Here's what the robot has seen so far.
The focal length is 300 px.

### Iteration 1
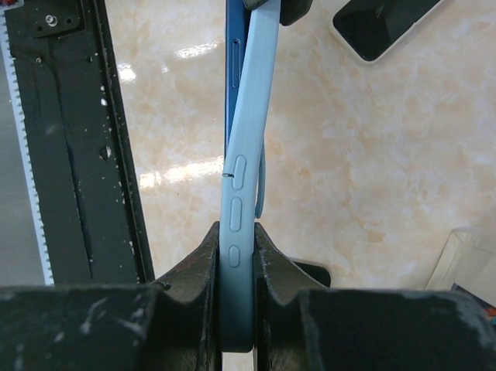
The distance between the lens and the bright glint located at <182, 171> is 38.0 cm.
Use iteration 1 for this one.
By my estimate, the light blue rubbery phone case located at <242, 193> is 10.4 cm from the camera.

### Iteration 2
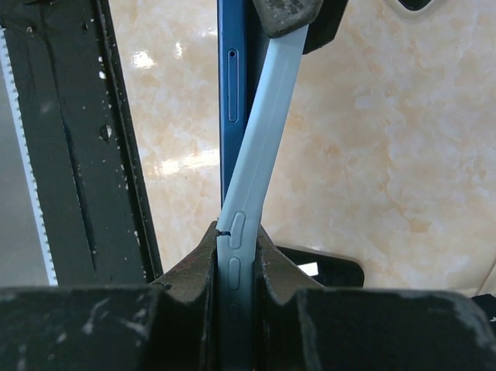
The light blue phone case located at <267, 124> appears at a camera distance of 8.5 cm.

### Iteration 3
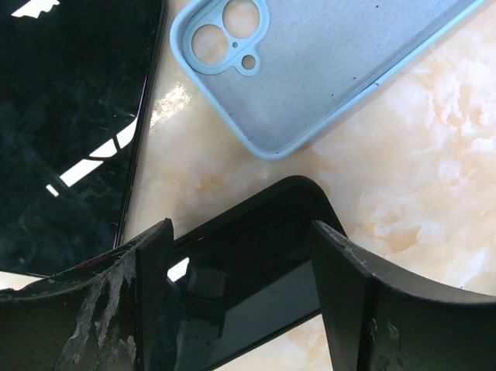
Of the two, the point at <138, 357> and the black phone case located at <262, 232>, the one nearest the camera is the point at <138, 357>.
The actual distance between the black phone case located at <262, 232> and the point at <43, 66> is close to 12.3 cm.

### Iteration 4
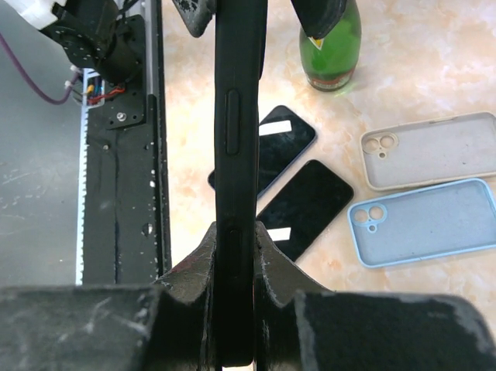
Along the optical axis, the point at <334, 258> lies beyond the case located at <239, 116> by 27.2 cm.
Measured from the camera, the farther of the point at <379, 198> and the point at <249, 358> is the point at <379, 198>.
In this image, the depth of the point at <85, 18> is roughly 35.4 cm.

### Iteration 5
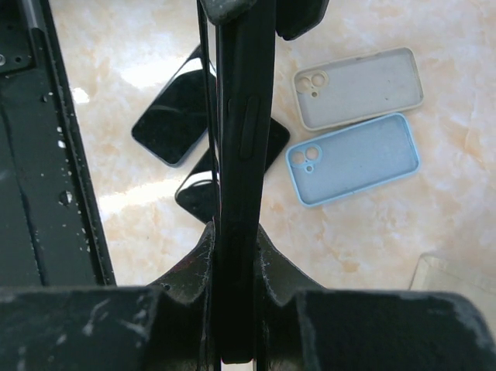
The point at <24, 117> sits 36.0 cm from the camera.
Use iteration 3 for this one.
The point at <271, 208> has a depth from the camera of 15.4 cm.
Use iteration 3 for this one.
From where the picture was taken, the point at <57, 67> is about 12.6 cm away.
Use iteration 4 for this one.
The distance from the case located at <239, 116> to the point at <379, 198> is 31.2 cm.
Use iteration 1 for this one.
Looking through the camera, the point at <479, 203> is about 34.5 cm away.
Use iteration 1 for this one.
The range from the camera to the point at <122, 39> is 38.5 cm.
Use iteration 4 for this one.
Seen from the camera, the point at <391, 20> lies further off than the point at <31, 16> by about 6.3 cm.
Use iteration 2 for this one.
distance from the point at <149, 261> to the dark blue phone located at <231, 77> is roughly 28.6 cm
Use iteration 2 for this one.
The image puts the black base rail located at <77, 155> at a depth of 35.2 cm.
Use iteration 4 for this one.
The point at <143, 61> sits 47.9 cm from the camera.
